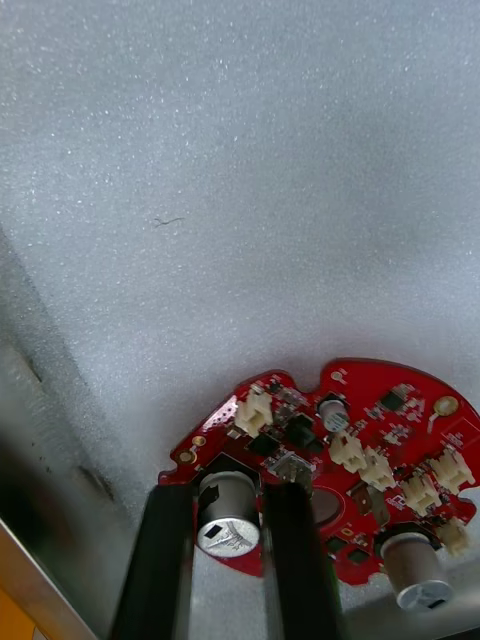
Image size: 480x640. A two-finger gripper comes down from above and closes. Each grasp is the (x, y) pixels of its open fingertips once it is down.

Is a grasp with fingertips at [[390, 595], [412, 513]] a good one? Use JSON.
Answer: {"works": true}

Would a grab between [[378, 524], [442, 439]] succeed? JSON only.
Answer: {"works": false, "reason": "misses"}

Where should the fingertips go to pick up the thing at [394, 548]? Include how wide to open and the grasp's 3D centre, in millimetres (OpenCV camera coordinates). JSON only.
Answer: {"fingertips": [[348, 574], [470, 538]], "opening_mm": 39, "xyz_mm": [55, 77, 121]}

